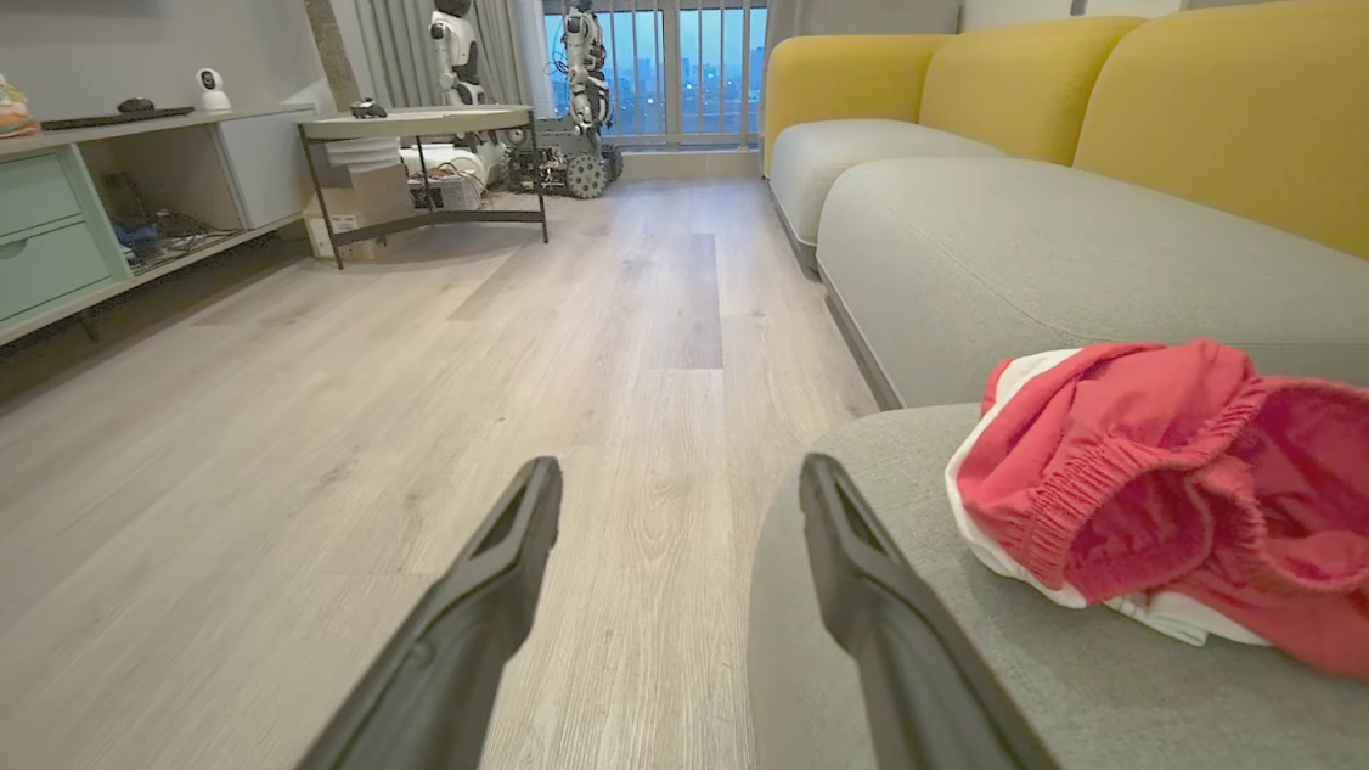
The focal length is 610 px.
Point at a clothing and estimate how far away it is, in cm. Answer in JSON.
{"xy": [1213, 496], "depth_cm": 22.8}
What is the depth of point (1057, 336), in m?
0.600
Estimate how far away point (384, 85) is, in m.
3.329
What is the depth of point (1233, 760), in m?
0.208
